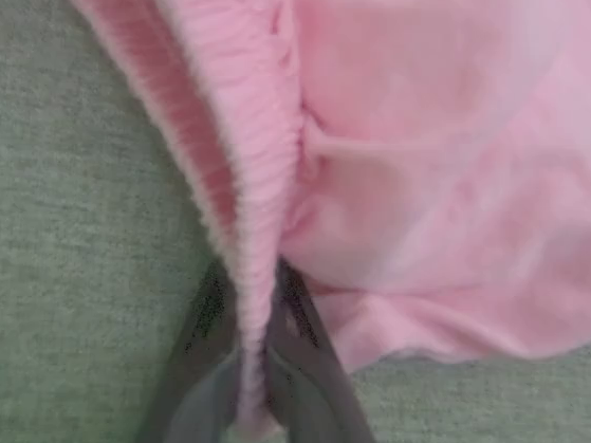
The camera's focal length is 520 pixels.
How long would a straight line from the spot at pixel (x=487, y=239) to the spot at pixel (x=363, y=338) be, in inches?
1.3 inches
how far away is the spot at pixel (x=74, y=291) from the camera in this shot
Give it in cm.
8.1 centimeters
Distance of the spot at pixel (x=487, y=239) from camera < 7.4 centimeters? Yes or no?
No
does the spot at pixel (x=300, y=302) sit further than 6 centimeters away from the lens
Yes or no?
Yes
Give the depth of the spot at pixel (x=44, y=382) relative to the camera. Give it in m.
0.076 meters
